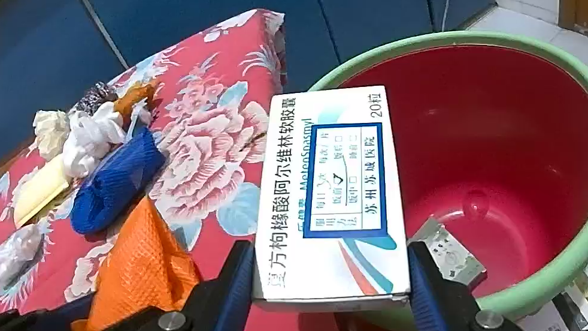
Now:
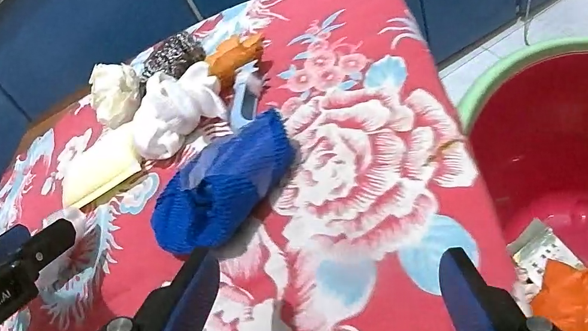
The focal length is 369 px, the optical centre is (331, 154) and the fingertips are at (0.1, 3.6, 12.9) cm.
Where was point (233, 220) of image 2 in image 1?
[115, 203]
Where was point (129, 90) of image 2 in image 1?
[63, 130]
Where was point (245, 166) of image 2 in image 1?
[124, 166]
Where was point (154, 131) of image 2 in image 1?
[75, 155]
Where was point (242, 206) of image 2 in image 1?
[121, 192]
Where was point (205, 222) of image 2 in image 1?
[101, 207]
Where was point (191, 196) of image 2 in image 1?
[92, 191]
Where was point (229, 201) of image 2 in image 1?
[111, 187]
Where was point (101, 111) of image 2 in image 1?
[42, 148]
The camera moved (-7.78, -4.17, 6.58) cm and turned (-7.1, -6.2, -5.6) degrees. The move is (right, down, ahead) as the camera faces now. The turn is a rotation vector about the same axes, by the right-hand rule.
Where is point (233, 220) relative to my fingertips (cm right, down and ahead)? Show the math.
In image 1: (115, 203)
Lens distortion: large, but it has little effect on this depth
Corrected for the turn = (115, 203) rotated by (7.1, 6.2, 5.6) degrees = (165, 138)
Shift in y = 138 - 220 = -82 px
Pixels from centre = 138 - 154 = -16 px
Depth = (focal length * move down - pixels from centre * move ahead) / shift = (369 * (-4.17) - (-16) * 6.58) / (-82) = (-1538.73 - (-105.28)) / (-82) = -1433.45 / (-82) = 17.5 cm
Right of the camera ≈ -4.9 cm
Down from the camera ≈ 3.3 cm
Offset = (right, down, depth) - fingertips = (-4.9, 3.3, 17.5) - (0.1, 3.6, 12.9) = (-5.0, -0.3, 4.6) cm
If I closed now, would that point be between the fingertips? no
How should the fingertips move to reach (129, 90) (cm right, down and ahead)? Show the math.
In image 1: (63, 130)
Lens distortion: too large to triangulate
Depth by eye ≈ 28.8 cm
Right of the camera ≈ -17.9 cm
Down from the camera ≈ -5.7 cm
Offset = (right, down, depth) - fingertips = (-17.9, -5.7, 28.8) - (0.1, 3.6, 12.9) = (-18.0, -9.3, 15.9) cm
If I closed now, would that point be between the fingertips? no
